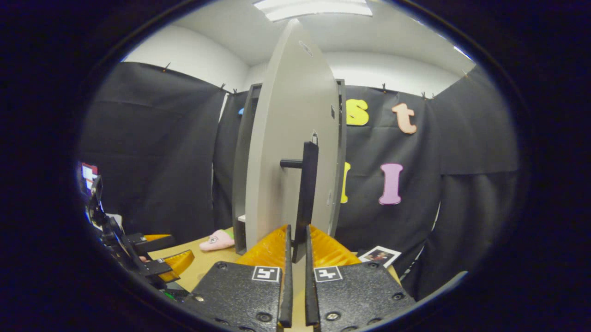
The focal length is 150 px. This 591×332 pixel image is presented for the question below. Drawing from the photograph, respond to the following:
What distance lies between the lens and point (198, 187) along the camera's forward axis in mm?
853

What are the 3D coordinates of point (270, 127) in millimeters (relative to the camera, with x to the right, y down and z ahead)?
(-24, -44, 129)

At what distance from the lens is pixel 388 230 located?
0.72 meters

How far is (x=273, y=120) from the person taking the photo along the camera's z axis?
132mm

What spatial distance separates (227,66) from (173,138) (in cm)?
129.4

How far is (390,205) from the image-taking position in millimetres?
739

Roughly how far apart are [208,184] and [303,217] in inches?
40.72

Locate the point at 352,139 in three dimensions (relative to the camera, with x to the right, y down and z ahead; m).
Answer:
(0.353, -0.213, 0.869)

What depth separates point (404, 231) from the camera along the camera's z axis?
67.8 cm

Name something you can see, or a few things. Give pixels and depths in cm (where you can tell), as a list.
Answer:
- printed card (379, 255): 53.5 cm
- grey cabinet door (286, 139)
- dark vertical door handle (306, 193): 13.2 cm

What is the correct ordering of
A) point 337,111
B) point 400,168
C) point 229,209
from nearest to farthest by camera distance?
point 337,111, point 400,168, point 229,209

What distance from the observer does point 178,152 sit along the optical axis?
2.341 feet

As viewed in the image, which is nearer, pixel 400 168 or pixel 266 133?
pixel 266 133

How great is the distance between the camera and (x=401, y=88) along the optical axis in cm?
80.5

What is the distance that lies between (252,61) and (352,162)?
70.61 inches

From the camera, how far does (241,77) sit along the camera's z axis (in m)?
1.37

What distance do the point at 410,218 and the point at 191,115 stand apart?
5.423 ft

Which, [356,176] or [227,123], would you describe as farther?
[227,123]
